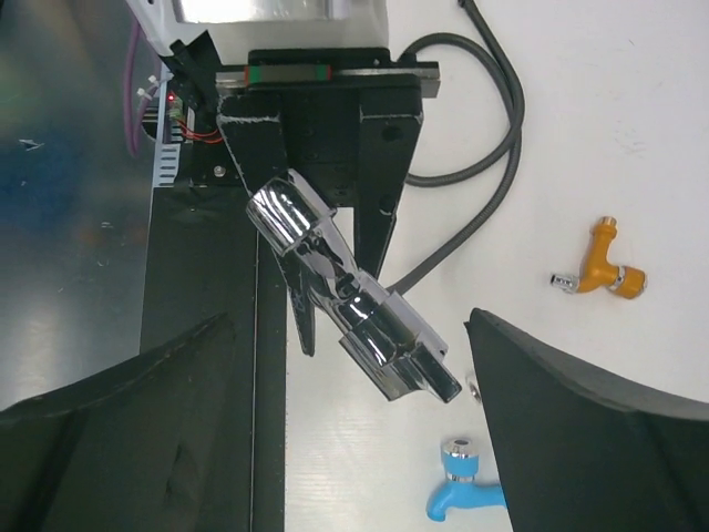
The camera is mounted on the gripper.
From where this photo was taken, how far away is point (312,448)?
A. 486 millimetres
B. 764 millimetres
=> A
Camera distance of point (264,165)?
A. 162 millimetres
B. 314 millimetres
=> A
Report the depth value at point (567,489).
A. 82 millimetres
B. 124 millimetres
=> A
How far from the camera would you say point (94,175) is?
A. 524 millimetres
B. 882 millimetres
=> A
